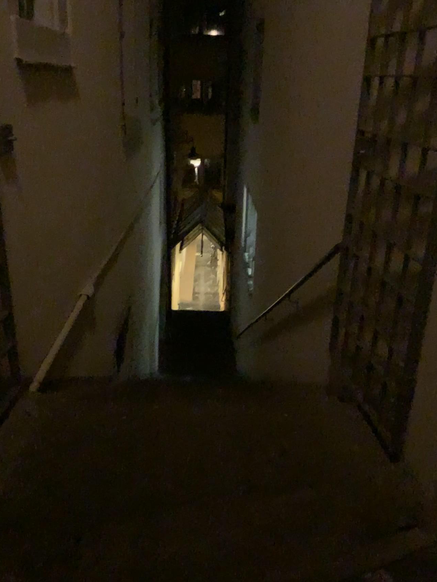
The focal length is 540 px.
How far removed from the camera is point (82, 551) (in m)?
1.65

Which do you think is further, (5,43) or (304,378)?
(304,378)

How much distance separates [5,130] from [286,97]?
118 inches

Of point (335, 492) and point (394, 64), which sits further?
point (394, 64)

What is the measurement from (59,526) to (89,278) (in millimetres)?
2529

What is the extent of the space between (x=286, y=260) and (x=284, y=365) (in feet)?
2.82

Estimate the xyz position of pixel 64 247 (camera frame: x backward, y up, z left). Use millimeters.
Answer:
(-3321, 264, 944)

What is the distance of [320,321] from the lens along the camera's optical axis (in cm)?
410

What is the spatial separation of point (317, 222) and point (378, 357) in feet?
6.31

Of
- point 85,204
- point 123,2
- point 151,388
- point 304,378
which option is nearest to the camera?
point 151,388

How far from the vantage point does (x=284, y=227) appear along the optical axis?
4.52 meters

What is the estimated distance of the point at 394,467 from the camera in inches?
80.6

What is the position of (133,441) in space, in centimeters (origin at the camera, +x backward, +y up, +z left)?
(-214, -60, 34)

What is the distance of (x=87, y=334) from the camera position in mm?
4054

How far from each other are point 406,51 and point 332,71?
1.59 meters

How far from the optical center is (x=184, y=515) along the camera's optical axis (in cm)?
180

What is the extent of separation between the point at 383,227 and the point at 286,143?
2406mm

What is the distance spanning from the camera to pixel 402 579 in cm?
159

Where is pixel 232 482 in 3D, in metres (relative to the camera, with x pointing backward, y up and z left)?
(-1.95, -0.69, -0.05)

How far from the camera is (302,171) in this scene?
4.26 metres

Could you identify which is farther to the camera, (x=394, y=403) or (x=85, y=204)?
(x=85, y=204)

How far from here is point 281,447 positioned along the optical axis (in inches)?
84.4

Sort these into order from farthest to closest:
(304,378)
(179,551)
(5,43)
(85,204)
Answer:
(304,378), (85,204), (5,43), (179,551)
